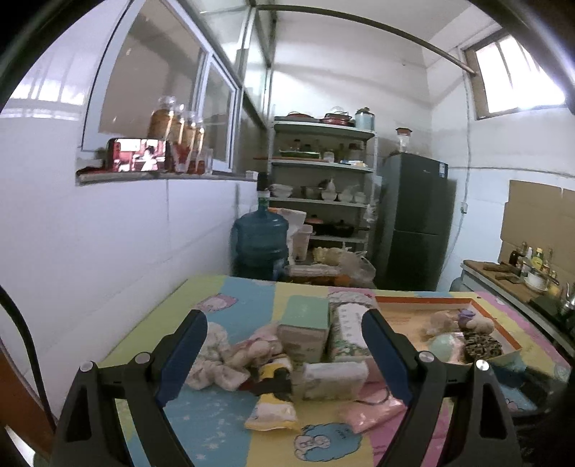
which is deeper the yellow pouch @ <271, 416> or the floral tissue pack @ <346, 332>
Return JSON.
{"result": "floral tissue pack"}
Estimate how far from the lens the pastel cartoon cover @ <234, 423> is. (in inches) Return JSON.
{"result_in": 7}
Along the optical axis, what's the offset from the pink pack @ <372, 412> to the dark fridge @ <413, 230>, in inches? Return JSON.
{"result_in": 63}
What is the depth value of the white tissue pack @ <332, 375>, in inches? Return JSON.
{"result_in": 8}
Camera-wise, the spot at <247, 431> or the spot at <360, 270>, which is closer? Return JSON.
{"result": "spot at <247, 431>"}
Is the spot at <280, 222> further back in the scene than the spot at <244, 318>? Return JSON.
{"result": true}
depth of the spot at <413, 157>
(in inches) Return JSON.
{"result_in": 62}
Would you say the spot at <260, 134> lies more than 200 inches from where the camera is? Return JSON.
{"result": false}
